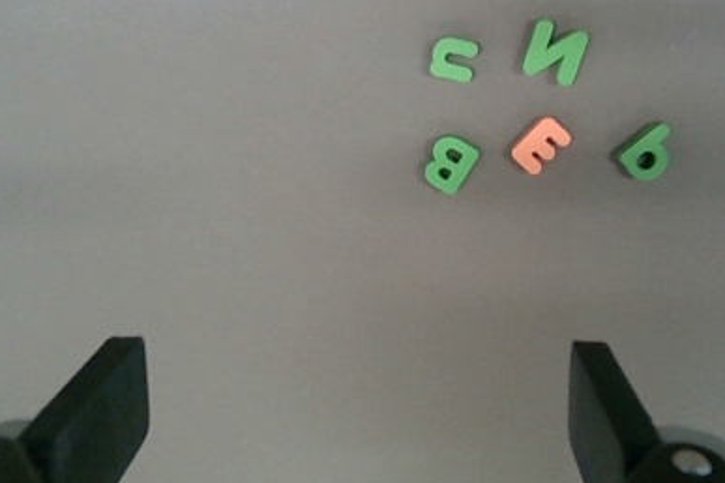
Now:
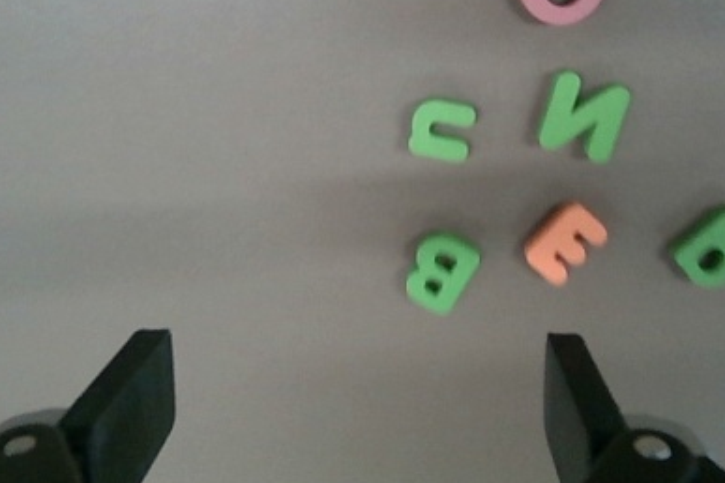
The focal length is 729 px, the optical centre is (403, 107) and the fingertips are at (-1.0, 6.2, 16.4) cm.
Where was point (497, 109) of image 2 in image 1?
[494, 45]
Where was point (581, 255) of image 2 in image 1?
[552, 154]
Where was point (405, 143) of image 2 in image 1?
[427, 68]
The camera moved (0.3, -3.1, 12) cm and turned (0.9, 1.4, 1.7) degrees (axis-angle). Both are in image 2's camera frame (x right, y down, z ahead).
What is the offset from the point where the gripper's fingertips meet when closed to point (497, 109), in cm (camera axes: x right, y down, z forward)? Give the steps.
Same point in image 1: (494, 45)
Lens distortion: small
Corrected for the turn = (494, 45) rotated by (-0.9, -1.4, -1.7) degrees = (474, 54)
Shift in y = 54 - 109 = -55 px
Pixels from centre = 54 - 107 = -53 px
Depth = (focal length · move down - pixels from centre · move ahead) / shift = (729 · (-3.1) - (-53) · 12) / (-55) = (-2259.9 - (-636)) / (-55) = -1623.9 / (-55) = 29.5 cm
Right of the camera = (x - centre x) · depth / focal length = (497 - 403) · 29.5 / 729 = 3.8 cm
Down from the camera = (y - centre y) · depth / focal length = (109 - 107) · 29.5 / 729 = 0.1 cm
From the fingertips = (right, down, depth) - fingertips = (3.8, 0.1, 29.5) - (-1.0, 6.2, 16.4) = (4.8, -6.1, 13.1) cm
Between the fingers? no
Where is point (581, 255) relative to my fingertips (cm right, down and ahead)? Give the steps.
Same point in image 1: (552, 154)
Lens distortion: small
Corrected for the turn = (552, 154) rotated by (-0.9, -1.4, -1.7) degrees = (535, 161)
Shift in y = 161 - 255 = -94 px
Pixels from centre = 161 - 107 = 54 px
Depth = (focal length · move down - pixels from centre · move ahead) / shift = (729 · (-3.1) - 54 · 12) / (-94) = (-2259.9 - 648) / (-94) = -2907.9 / (-94) = 30.9 cm
Right of the camera = (x - centre x) · depth / focal length = (581 - 403) · 30.9 / 729 = 7.5 cm
Down from the camera = (y - centre y) · depth / focal length = (255 - 107) · 30.9 / 729 = 6.3 cm
From the fingertips = (right, down, depth) - fingertips = (7.5, 6.3, 30.9) - (-1.0, 6.2, 16.4) = (8.5, 0.1, 14.5) cm
Between the fingers? no
